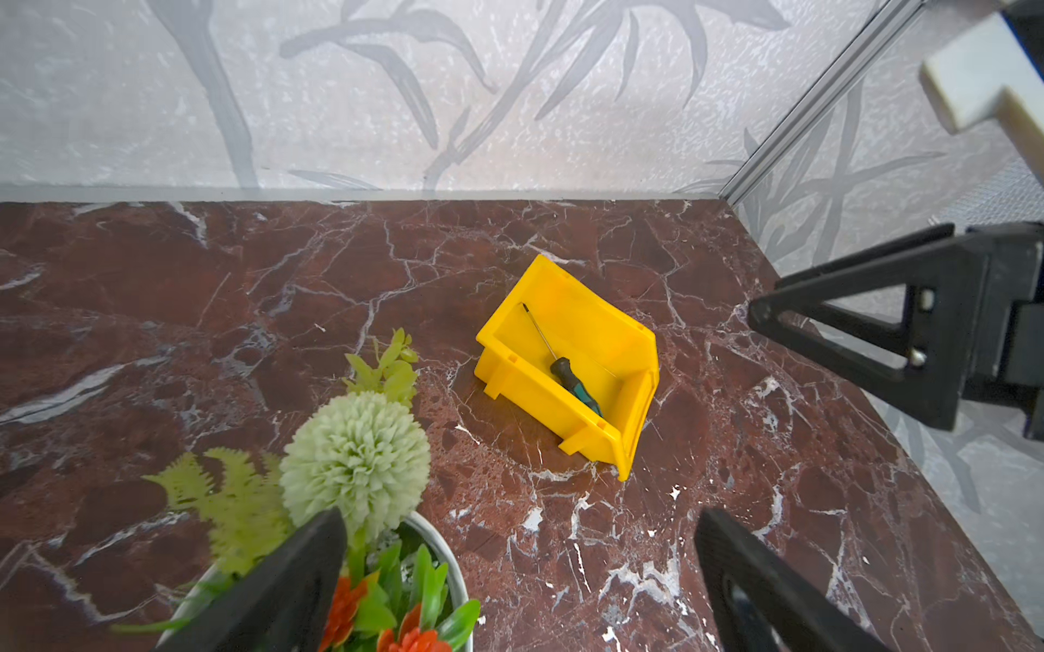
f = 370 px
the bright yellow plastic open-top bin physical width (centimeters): 18
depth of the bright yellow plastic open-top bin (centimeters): 40
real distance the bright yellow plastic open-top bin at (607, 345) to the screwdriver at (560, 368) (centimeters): 6
